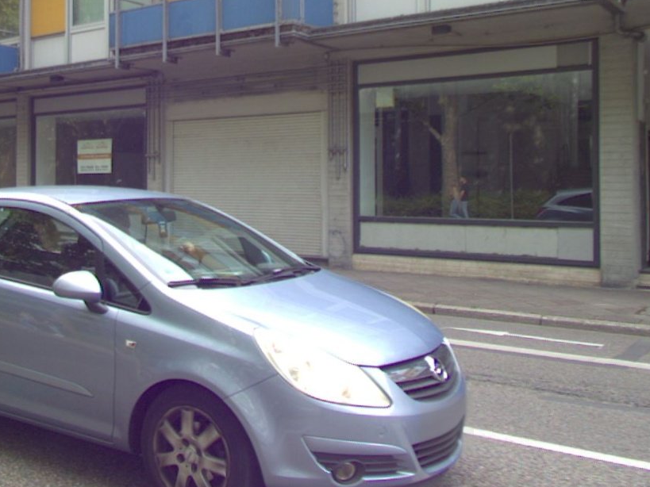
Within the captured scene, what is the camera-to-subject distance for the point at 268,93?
1396cm

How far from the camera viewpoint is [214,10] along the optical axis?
41.6 ft

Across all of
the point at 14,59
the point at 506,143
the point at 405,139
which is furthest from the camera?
the point at 405,139

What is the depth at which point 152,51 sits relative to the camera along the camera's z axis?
13352 millimetres

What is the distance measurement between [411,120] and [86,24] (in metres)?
10.8

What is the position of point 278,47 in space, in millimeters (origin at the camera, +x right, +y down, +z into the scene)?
(-761, -3133, 12973)

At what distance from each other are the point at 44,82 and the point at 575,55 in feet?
33.8

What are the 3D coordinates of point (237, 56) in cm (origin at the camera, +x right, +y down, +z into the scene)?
(-151, -318, 1370)

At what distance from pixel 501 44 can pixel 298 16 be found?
294cm

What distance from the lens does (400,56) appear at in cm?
1282

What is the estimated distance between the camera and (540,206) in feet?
85.4

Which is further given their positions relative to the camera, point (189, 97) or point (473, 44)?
point (189, 97)

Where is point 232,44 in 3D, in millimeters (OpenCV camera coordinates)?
(-1447, -3098, 12453)

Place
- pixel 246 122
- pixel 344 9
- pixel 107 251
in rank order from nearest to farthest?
pixel 107 251, pixel 344 9, pixel 246 122

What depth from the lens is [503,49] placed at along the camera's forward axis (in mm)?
12133

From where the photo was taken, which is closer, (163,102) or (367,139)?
(367,139)

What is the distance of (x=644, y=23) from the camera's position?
11.2 m

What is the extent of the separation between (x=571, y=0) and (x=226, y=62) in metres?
5.99

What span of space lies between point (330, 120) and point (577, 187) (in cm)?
1412

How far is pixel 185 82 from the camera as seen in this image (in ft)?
47.9

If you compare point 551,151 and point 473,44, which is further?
point 551,151

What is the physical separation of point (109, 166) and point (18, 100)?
313 cm

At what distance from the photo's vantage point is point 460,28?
11.9 metres
